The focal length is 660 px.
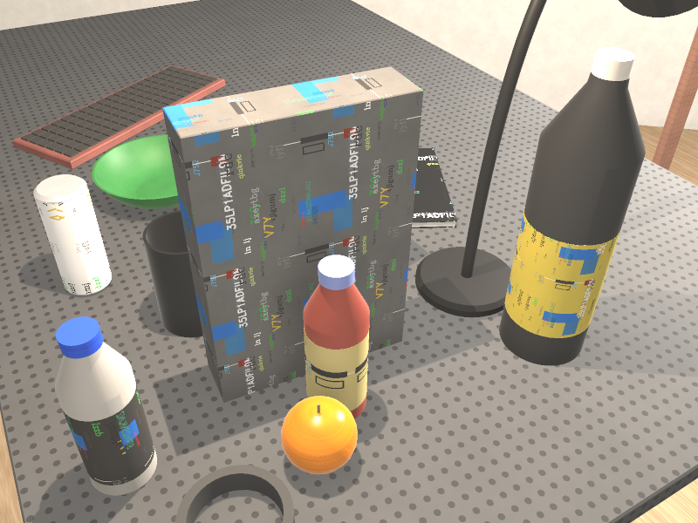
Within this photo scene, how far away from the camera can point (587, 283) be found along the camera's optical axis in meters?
0.611

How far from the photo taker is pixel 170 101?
1.124 metres

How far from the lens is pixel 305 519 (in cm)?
54.0

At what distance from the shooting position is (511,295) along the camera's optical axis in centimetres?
66.5

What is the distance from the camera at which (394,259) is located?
24.55 inches

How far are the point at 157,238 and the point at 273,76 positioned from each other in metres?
0.659

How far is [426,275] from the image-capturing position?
0.762 m

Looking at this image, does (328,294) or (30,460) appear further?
(30,460)

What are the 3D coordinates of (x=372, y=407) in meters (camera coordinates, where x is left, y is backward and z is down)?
(-0.022, -0.632, 0.141)

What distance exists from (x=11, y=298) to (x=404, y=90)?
0.517 m

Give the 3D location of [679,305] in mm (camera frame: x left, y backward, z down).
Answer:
(-378, -752, 50)

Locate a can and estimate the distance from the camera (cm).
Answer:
[73,234], 69.9 cm

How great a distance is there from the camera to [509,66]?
0.622 meters

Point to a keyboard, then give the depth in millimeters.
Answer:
(116, 117), 1076 millimeters

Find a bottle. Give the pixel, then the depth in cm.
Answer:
[337, 336], 54.5 cm

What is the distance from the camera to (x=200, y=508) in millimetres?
543

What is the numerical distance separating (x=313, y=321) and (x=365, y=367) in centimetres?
7.6

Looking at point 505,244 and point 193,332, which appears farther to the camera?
point 505,244

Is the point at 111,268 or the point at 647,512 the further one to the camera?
the point at 647,512

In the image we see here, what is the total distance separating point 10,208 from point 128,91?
35.5 centimetres
